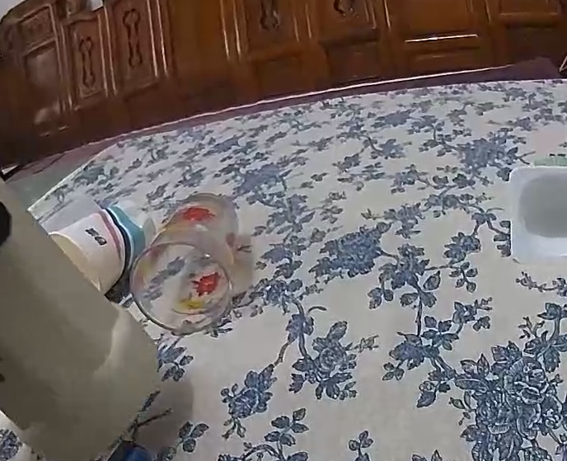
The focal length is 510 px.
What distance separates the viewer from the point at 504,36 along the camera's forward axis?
46.27 inches

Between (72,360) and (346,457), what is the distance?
0.411 ft

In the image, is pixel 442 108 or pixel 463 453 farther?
pixel 442 108

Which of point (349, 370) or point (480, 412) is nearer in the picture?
point (480, 412)

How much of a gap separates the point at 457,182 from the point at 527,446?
0.886 feet

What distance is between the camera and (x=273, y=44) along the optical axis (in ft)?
4.639

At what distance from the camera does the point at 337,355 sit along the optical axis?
10.50 inches

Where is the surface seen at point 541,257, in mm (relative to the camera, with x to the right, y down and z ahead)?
(158, 13, 285)

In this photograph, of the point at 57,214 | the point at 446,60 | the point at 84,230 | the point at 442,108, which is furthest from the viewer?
the point at 446,60

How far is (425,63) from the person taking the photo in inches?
50.09

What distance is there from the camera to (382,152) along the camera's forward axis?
519 mm

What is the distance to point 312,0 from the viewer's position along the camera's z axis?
1340 millimetres

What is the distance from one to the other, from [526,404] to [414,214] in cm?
20.4

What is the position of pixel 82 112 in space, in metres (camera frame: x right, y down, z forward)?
(-0.738, -0.445, 1.729)

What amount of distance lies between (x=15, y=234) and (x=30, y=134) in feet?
6.433

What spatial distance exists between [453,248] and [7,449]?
32.5 centimetres

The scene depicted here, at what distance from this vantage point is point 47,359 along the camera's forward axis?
18.7 centimetres

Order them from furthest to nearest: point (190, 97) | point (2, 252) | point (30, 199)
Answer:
point (190, 97)
point (30, 199)
point (2, 252)

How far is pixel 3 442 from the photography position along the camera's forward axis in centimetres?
27.6

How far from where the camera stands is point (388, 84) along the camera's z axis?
4.015 feet

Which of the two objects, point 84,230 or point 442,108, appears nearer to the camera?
point 84,230

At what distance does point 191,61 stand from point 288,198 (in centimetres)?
120.7

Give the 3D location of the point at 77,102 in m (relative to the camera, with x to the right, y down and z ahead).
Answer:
(-0.767, -0.486, 1.733)
